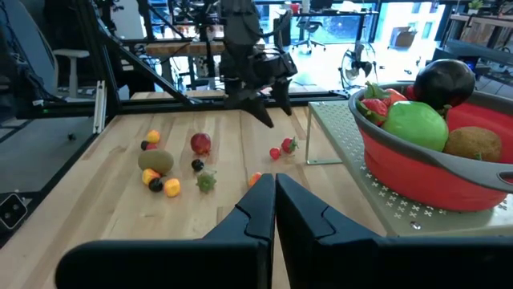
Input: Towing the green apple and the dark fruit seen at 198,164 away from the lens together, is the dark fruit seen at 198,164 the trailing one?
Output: No.
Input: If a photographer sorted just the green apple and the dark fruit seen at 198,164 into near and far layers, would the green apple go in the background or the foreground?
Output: The foreground.
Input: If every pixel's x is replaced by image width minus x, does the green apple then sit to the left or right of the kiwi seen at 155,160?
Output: Left.
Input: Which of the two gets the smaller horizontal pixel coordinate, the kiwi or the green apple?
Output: The kiwi.
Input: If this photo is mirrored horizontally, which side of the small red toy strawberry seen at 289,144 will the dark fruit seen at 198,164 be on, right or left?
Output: Right.
